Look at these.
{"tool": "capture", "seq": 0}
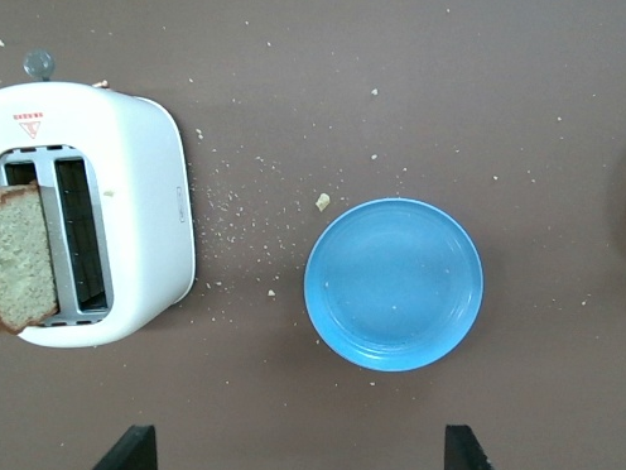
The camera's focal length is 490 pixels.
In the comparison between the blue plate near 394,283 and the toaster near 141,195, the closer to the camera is the toaster.
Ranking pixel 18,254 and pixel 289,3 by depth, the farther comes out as pixel 289,3.
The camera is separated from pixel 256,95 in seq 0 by 540 mm.
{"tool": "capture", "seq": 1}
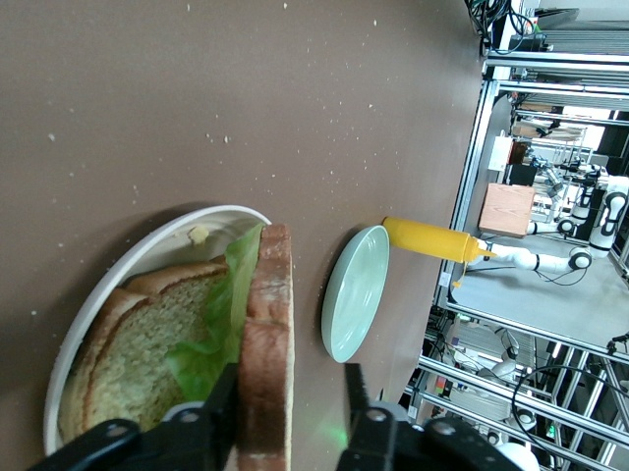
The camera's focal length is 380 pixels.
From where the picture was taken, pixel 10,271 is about 163 mm away.
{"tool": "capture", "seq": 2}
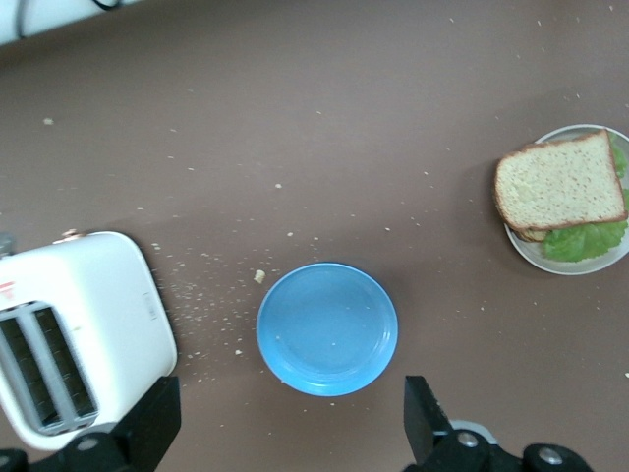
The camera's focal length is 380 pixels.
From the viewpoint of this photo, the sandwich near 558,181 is 467 mm away.
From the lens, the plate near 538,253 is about 525 mm away.
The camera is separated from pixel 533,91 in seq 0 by 522 mm.
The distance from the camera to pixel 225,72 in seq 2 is 508 mm.
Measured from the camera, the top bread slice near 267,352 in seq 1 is 139 mm away.
